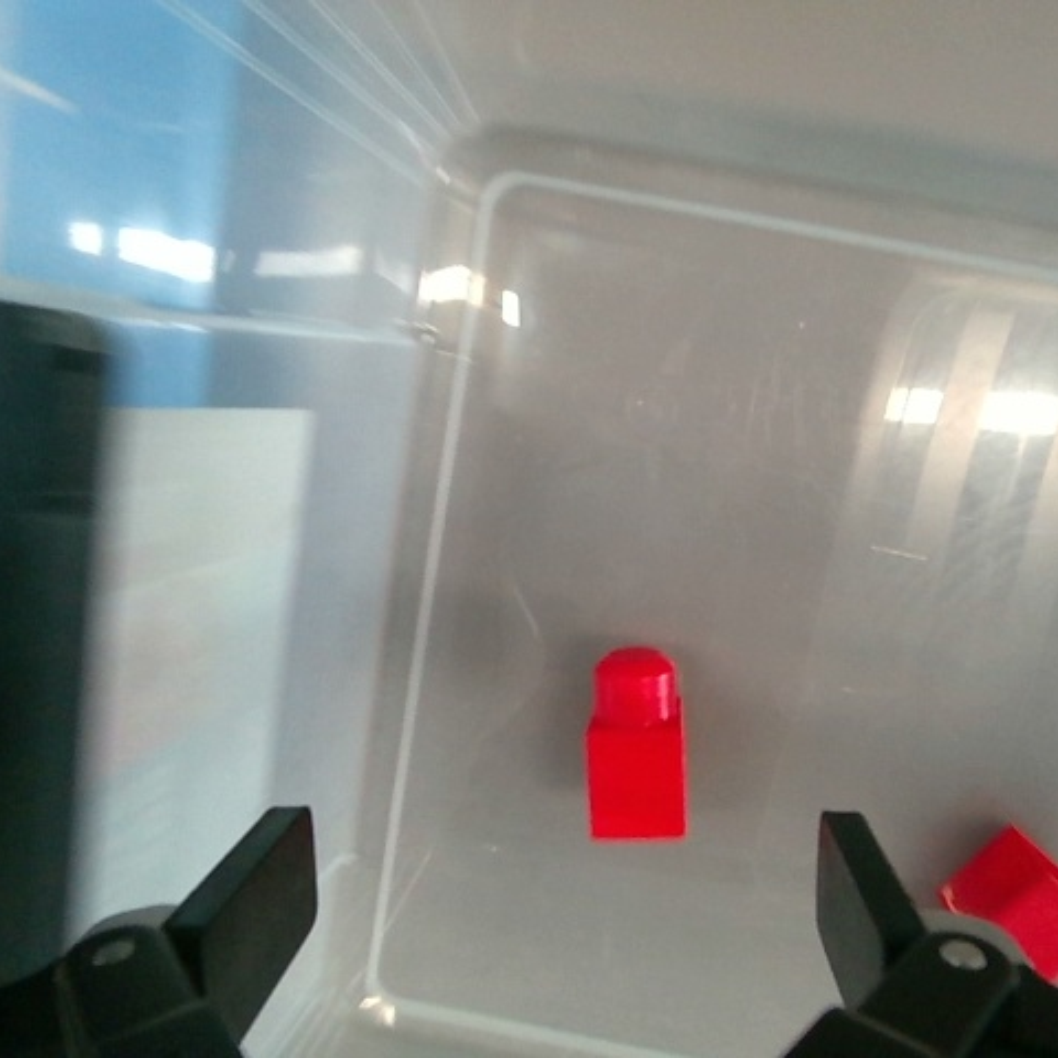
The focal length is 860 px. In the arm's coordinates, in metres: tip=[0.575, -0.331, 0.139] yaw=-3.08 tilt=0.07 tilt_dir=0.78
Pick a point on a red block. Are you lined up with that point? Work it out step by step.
Red block: pixel (1012, 887)
Spot straight below the gripper: (605, 688)
Offset right in the picture ≈ 0.134 m
Offset up in the picture ≈ -0.071 m
Picture right, in the arm's axes = (cos(yaw), sin(yaw)) = (cos(-3.08), sin(-3.08)) = (-0.998, -0.062)
Picture up, in the arm's axes = (-sin(yaw), cos(yaw)) = (0.062, -0.998)
Move = offset right × picture right + offset up × picture up = 0.134 × (-0.998, -0.062) + (-0.071) × (0.062, -0.998) = (-0.138, 0.063) m
Target = tip + move = (0.575, -0.331) + (-0.138, 0.063) = (0.437, -0.268) m
Length of the move = √((-0.138)² + 0.063²) = 0.152 m
Lined up (within 0.02 m)? 0.152 ≥ 0.02, so no
